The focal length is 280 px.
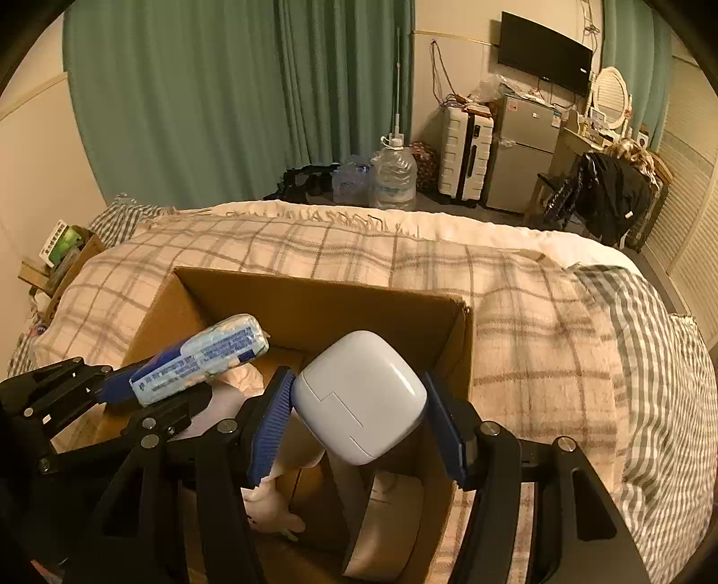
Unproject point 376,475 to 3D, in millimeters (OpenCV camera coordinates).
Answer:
(10, 101, 139)

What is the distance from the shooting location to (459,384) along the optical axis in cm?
13.5

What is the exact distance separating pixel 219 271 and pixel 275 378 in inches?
4.40

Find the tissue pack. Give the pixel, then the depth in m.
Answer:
(202, 360), 0.109 m

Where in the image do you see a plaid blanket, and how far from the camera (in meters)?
(530, 324), 0.216 meters

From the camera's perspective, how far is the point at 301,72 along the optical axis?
144.7 cm

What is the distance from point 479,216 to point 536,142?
0.640m

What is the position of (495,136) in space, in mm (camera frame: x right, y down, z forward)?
(824, -995, 1303)

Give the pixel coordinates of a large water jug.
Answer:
(395,180)

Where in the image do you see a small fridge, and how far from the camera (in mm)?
(525,153), 1287 mm

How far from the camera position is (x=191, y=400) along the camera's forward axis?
0.377ft

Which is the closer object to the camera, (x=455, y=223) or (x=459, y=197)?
(x=455, y=223)

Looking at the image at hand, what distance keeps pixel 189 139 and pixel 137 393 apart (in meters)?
1.244

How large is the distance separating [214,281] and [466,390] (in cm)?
18.1

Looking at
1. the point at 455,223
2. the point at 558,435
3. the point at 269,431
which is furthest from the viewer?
the point at 455,223

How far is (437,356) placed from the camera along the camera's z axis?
0.647 ft

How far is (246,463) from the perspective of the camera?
63 millimetres

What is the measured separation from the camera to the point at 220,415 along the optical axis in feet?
0.442

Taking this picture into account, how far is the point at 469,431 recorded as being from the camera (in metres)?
0.074

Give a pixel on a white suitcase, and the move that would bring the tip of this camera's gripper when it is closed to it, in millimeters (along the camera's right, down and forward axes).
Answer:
(467, 153), offset (641, -913, 1253)

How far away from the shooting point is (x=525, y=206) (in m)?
1.535

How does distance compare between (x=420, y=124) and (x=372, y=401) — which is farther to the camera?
(x=420, y=124)

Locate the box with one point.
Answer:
[314, 301]
